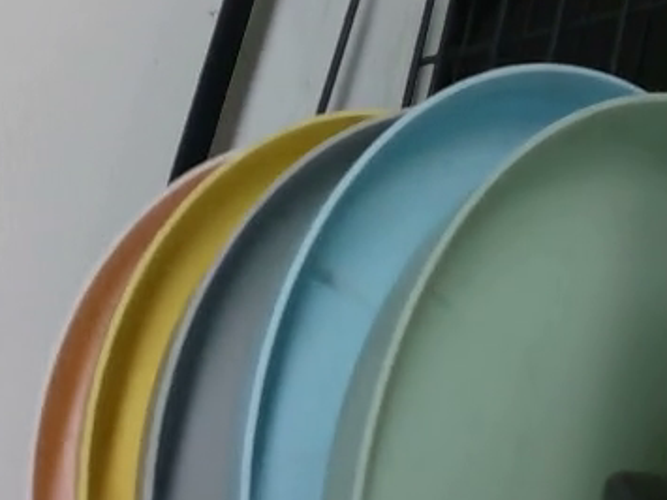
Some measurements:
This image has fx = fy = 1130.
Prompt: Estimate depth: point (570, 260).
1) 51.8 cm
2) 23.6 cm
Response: 2

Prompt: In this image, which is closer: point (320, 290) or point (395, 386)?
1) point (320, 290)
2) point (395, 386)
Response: 2

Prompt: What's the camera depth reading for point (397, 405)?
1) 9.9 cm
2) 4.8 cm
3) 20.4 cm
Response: 3

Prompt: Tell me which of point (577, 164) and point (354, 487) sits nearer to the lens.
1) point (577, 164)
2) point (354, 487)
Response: 2

